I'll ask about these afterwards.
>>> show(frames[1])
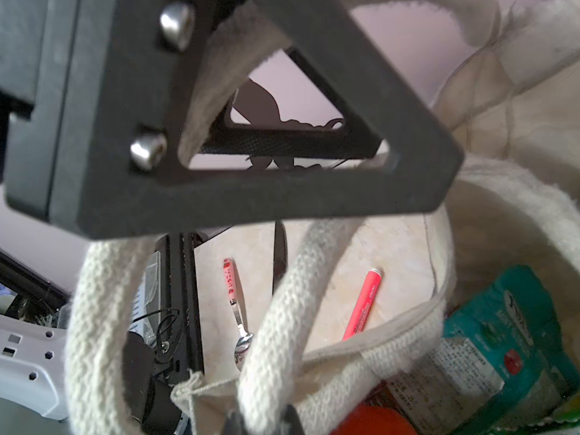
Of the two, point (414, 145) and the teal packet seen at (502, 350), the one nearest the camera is point (414, 145).
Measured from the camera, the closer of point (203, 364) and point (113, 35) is point (113, 35).
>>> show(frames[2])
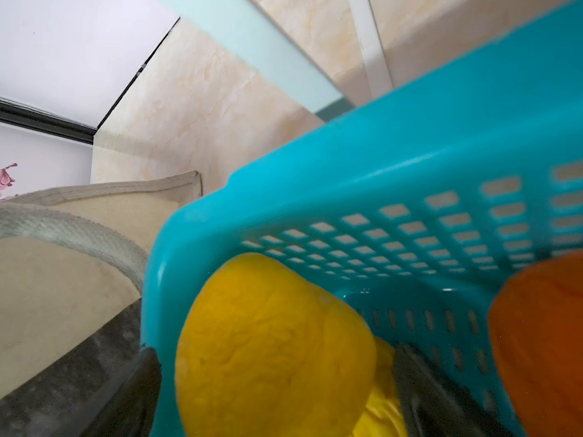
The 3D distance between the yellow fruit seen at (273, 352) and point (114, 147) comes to 0.563 m.
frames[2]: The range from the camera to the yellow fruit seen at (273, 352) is 0.076 m.
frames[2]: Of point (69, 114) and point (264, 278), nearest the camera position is point (264, 278).
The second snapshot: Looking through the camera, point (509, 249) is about 0.089 m away.
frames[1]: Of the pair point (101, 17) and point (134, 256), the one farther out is point (134, 256).
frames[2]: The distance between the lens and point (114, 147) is 0.494 m.
